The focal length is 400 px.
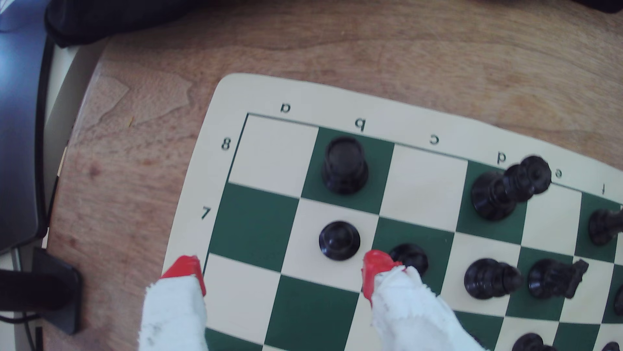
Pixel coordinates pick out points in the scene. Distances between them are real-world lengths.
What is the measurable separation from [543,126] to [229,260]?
178mm

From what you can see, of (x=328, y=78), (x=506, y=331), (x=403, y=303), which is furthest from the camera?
(x=328, y=78)

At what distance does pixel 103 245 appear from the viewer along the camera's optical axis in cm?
18.8

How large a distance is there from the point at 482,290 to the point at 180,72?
0.194 meters

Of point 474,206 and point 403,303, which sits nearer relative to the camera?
point 403,303

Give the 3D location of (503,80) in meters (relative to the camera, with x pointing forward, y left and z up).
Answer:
(0.194, -0.097, 0.057)

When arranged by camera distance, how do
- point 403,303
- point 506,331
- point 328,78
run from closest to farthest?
point 403,303
point 506,331
point 328,78

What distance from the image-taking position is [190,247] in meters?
0.185

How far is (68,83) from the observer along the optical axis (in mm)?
221

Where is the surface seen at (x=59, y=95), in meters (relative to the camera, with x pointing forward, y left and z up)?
(0.219, 0.195, 0.064)

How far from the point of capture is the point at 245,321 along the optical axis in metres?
0.176

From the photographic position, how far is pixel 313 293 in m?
0.178

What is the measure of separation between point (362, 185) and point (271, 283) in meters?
0.062

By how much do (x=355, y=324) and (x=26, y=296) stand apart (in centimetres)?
18.1

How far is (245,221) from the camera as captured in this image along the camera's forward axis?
0.186 meters

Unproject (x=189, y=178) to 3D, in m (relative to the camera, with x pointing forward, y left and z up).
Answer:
(0.192, 0.069, 0.002)

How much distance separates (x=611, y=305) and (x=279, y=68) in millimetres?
238

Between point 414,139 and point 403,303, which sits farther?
point 414,139

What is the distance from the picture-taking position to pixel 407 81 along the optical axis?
19.7 centimetres

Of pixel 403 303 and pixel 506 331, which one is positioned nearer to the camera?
pixel 403 303

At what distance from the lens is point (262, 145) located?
19.3 centimetres

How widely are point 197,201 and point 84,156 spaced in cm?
8.7

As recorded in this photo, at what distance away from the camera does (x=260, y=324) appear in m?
0.176
